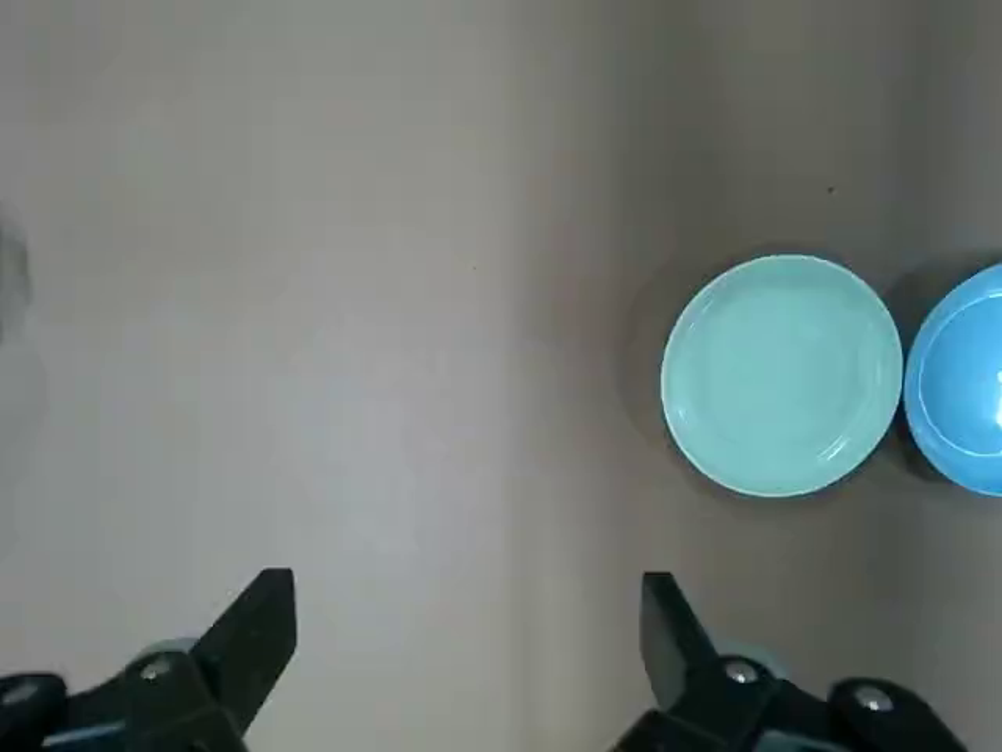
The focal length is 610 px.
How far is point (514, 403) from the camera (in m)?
0.518
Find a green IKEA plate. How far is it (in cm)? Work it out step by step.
Location: (783, 373)
Endpoints: (782, 254), (782, 497)
Apparent size = 497 - 254 = 243 px
True size ≈ 20.3 cm
Distance = focal length * true size / apparent size = 610 * 20.3 / 243 = 51.0 cm
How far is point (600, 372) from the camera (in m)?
0.515
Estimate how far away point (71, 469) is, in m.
0.524
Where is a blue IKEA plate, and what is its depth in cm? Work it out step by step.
Location: (965, 379)
Endpoints: (952, 289), (952, 481)
Apparent size = 481 - 289 = 192 px
True size ≈ 16.1 cm
Distance = focal length * true size / apparent size = 610 * 16.1 / 192 = 51.2 cm
